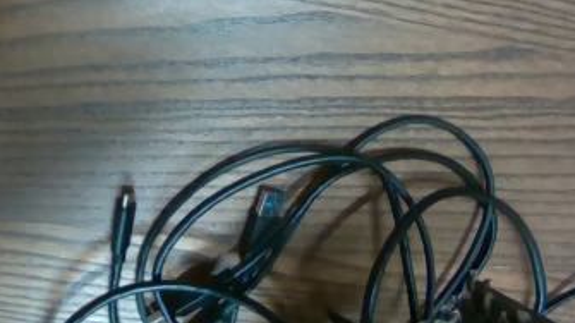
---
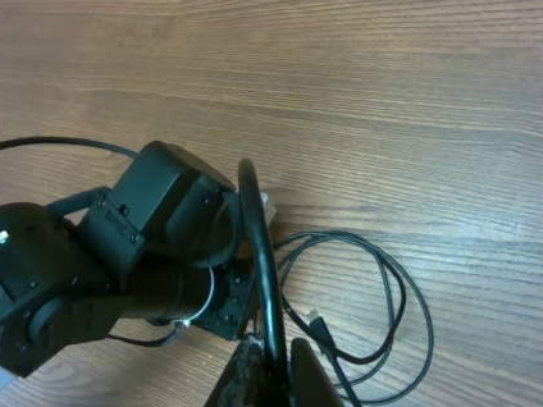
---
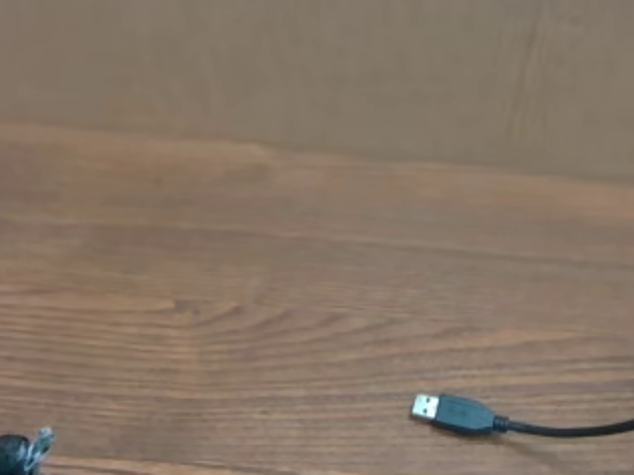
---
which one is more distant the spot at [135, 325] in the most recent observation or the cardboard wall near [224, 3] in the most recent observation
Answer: The cardboard wall near [224, 3] in the most recent observation is deeper.
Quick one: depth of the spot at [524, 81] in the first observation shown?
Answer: About 300 mm.
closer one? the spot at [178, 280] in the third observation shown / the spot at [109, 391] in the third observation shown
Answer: The spot at [109, 391] in the third observation shown is in front.
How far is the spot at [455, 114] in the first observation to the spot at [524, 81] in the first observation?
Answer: approx 39 mm
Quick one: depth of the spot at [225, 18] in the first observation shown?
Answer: I'd say 242 mm.
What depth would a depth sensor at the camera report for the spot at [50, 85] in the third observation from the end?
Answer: I'd say 228 mm.
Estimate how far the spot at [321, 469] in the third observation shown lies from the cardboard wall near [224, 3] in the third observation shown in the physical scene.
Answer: Close to 411 mm.
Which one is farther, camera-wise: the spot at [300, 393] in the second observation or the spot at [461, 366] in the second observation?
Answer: The spot at [461, 366] in the second observation, it's more distant.
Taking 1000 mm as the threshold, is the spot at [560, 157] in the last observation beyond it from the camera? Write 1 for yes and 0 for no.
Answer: 0
